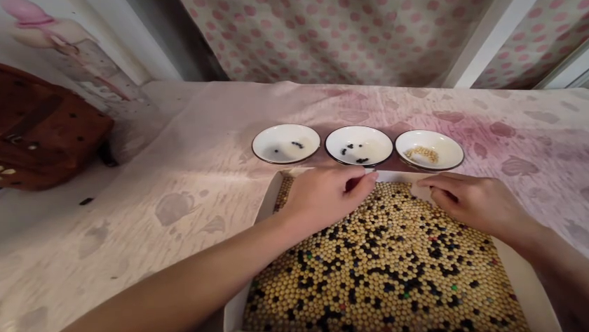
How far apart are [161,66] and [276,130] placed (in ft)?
1.52

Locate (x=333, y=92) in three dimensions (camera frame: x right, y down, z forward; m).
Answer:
(0.097, -0.240, 0.511)

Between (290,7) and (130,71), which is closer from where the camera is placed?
(290,7)

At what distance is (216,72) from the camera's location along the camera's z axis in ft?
2.19

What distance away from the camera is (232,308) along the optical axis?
0.25 m

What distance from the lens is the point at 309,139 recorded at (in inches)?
15.24

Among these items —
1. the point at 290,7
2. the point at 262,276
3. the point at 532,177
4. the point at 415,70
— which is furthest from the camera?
the point at 415,70

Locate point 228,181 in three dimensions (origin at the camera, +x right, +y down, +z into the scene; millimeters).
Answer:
(-100, 30, 378)

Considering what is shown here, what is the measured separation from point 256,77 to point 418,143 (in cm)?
60.2

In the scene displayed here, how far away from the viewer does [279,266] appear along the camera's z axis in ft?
0.93

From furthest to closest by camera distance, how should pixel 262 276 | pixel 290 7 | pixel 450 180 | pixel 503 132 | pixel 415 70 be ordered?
pixel 415 70 → pixel 290 7 → pixel 503 132 → pixel 262 276 → pixel 450 180

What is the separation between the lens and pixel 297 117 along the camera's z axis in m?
0.46

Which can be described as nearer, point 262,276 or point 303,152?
point 262,276

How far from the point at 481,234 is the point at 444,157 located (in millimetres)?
158

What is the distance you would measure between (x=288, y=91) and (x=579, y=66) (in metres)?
0.77

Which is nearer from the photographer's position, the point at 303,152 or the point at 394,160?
the point at 394,160

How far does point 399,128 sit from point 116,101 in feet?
1.79

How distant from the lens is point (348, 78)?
0.62 m

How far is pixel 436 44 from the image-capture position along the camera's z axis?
480 mm

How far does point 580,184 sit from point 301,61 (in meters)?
0.72

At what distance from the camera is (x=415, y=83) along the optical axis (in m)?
0.64

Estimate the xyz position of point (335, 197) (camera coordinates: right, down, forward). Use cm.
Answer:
(4.5, 4.4, 23.4)

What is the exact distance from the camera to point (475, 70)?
442 mm
